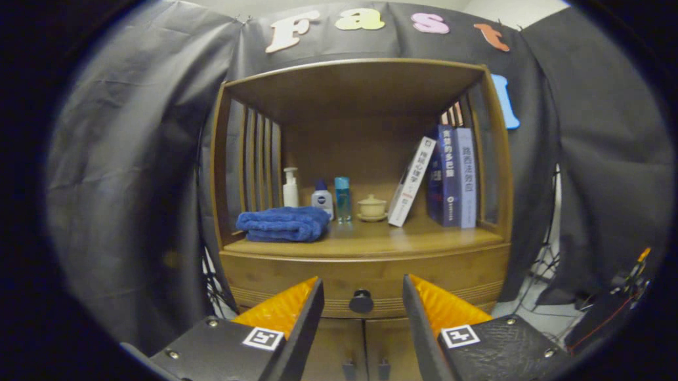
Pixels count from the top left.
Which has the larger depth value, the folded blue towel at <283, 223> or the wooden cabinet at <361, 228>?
the wooden cabinet
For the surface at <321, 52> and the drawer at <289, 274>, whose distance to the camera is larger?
the surface at <321, 52>
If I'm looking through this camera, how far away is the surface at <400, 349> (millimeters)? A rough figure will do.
295 mm
